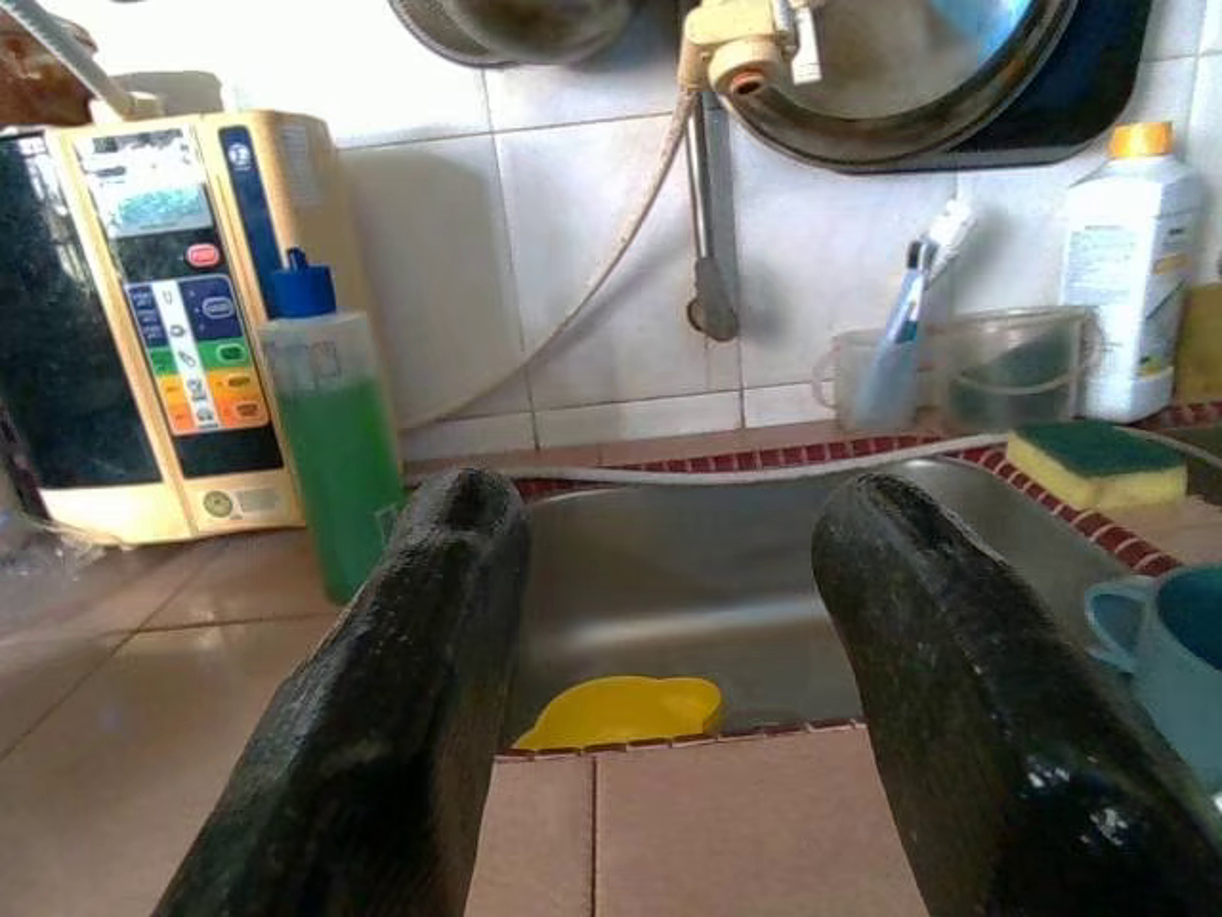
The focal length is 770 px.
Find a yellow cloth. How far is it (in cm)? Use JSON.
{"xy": [621, 713], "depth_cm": 51.1}
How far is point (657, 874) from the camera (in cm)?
26.0
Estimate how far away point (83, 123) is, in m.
0.527
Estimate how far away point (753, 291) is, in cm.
66.3
